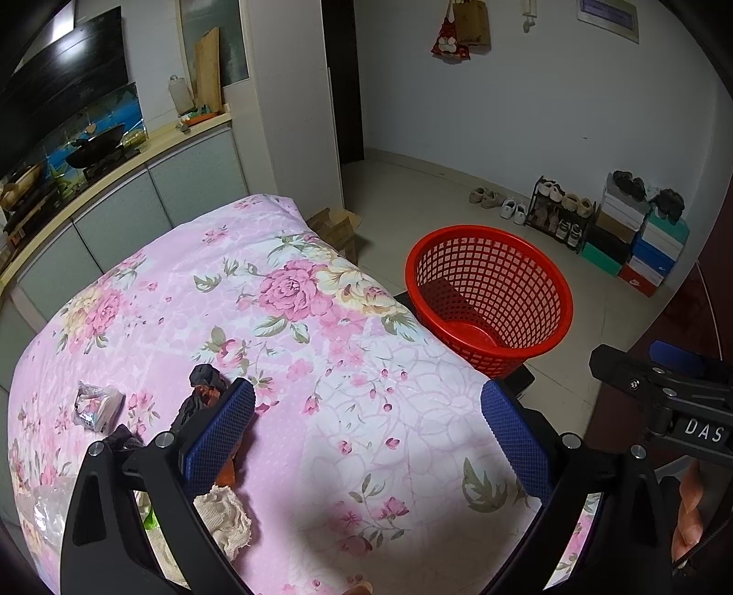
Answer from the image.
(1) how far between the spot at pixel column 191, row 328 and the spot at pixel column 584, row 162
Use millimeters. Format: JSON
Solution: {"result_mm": 1956}
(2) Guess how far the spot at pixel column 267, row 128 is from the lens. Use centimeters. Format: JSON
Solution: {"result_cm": 79.3}
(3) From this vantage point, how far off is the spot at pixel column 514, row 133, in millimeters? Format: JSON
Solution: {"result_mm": 1390}
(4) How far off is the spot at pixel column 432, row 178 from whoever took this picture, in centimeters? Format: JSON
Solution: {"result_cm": 197.0}
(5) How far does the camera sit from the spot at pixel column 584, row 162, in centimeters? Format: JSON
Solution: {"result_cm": 115.5}
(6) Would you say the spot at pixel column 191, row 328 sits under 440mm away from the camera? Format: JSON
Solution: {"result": true}
